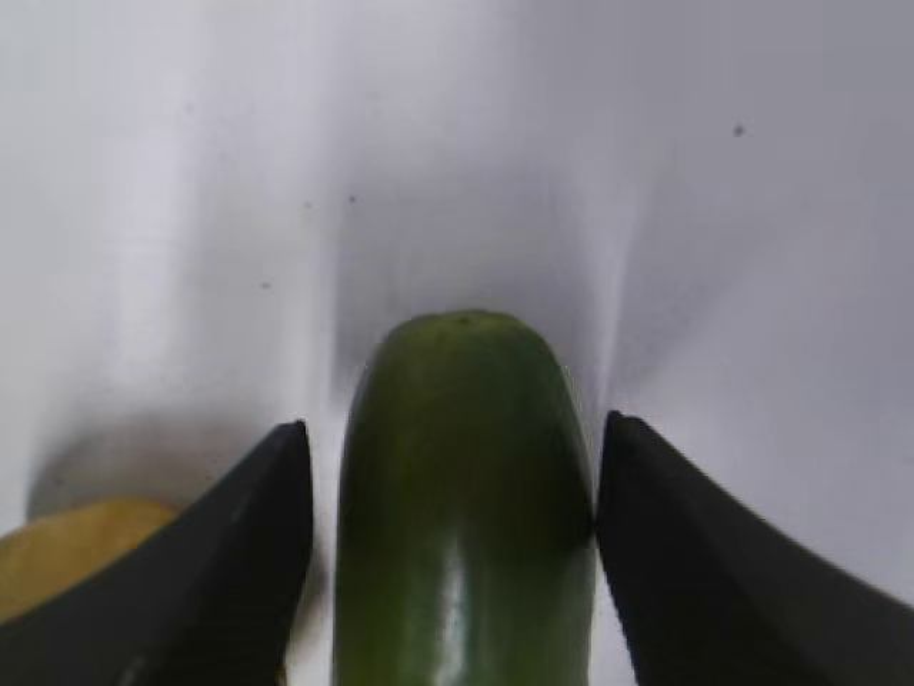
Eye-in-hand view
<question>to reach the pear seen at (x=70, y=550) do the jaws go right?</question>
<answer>No.</answer>
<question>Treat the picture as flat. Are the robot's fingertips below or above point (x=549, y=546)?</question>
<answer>Above.</answer>
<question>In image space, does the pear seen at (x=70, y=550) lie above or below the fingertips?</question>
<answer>Below.</answer>
